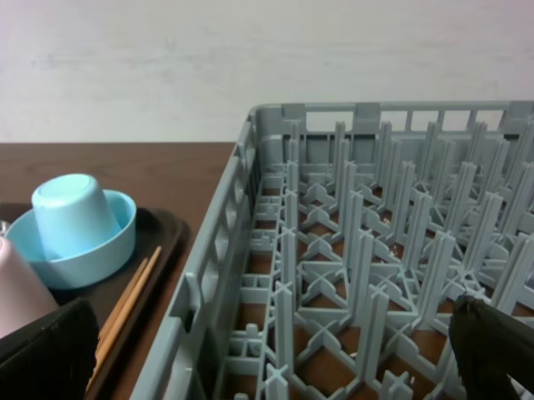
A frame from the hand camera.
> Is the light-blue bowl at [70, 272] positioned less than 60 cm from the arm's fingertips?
yes
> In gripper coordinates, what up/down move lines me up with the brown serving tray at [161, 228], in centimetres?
down by 12.4 cm
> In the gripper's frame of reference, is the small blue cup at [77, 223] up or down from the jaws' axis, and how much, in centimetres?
down by 7.7 cm
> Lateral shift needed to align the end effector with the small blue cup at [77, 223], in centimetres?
left by 16.4 cm
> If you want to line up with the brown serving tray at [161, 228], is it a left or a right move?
left
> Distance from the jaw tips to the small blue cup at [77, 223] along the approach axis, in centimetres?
20.0 cm
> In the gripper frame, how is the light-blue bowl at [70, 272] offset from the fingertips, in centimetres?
left by 17.6 cm, then down by 12.2 cm, then forward by 19.1 cm
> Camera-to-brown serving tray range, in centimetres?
39.8 cm
